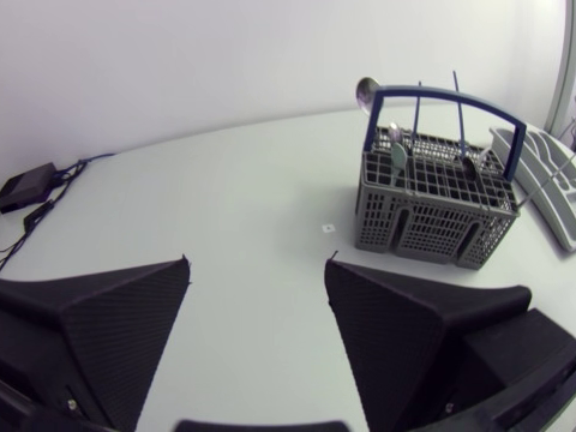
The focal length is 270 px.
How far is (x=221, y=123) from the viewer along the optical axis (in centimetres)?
65.0

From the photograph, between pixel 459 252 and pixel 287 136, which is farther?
pixel 287 136

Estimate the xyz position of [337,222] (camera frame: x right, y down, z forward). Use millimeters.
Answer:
(78, 11, 422)

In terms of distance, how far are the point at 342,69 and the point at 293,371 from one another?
0.65 meters

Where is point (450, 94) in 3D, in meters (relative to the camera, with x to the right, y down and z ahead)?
(0.189, -0.132, 0.247)

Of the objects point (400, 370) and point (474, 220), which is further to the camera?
point (474, 220)

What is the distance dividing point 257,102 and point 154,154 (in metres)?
0.29

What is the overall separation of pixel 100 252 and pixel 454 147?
0.61 metres

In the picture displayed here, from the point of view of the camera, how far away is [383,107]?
0.69 meters

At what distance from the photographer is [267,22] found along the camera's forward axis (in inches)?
19.36

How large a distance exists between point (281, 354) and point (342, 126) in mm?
523

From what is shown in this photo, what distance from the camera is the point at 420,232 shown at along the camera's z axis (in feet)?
1.05

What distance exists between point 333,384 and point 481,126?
2.511ft

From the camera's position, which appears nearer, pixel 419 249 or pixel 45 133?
pixel 419 249

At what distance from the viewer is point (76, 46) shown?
0.40 m

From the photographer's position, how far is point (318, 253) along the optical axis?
0.38 metres

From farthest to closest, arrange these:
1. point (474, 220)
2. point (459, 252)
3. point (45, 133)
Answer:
point (45, 133), point (459, 252), point (474, 220)

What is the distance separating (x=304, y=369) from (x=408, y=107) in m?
0.72

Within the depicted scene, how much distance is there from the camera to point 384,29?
0.54 m

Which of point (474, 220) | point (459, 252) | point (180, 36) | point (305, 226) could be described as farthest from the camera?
point (180, 36)

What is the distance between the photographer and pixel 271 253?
0.39m

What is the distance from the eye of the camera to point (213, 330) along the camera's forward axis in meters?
0.31

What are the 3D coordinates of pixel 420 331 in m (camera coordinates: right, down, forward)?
(0.030, 0.026, 0.051)
